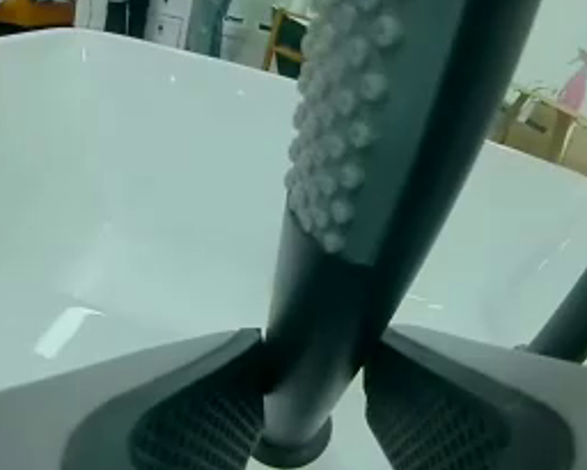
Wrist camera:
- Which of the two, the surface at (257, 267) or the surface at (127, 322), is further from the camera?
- the surface at (257, 267)
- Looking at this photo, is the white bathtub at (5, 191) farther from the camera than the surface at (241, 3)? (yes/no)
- no
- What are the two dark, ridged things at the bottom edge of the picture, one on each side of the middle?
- They are the jaws of the gripper.
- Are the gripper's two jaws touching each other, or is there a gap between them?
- There is a gap
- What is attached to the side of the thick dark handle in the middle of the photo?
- A strip of pale, rounded bumps is on the side of the handle.
